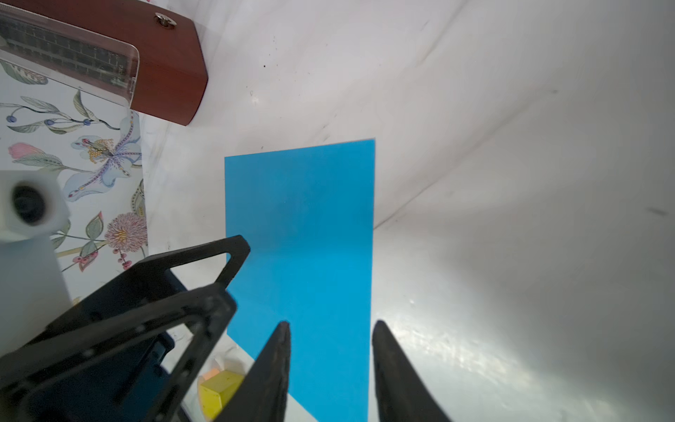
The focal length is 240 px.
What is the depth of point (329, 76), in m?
0.158
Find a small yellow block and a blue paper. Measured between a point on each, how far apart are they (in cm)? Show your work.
Small yellow block: at (219, 387), depth ≈ 24.7 cm
Blue paper: at (299, 195), depth ≈ 18.5 cm
Gap in the image plane ≈ 21.0 cm
Depth gap = 24.7 - 18.5 = 6.2 cm
Straight-line distance = √(gap in the image plane² + depth gap²) = √(21.0² + 6.2²) = 21.9 cm
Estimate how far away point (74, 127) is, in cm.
51.9
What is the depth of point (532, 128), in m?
0.091
